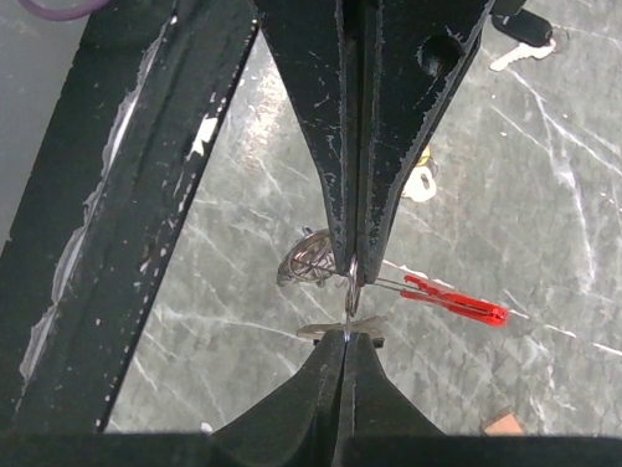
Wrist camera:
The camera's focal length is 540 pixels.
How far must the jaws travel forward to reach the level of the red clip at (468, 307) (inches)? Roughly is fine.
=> 7 in in the pointing direction.
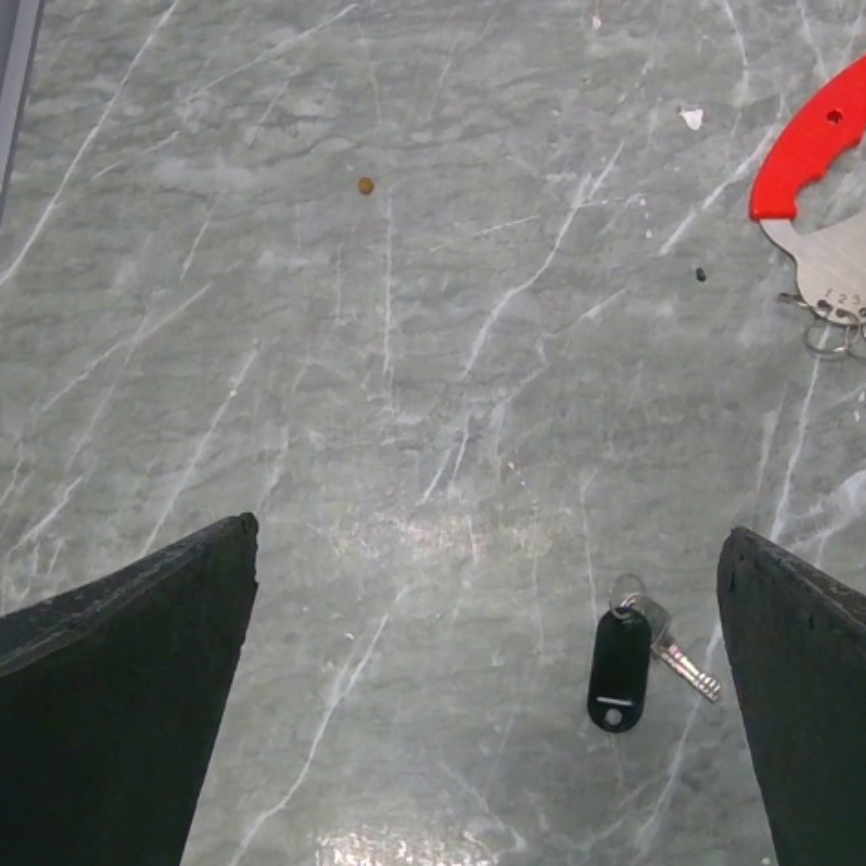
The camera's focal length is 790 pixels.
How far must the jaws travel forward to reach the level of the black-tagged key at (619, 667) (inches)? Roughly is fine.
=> 2 in in the pointing direction.
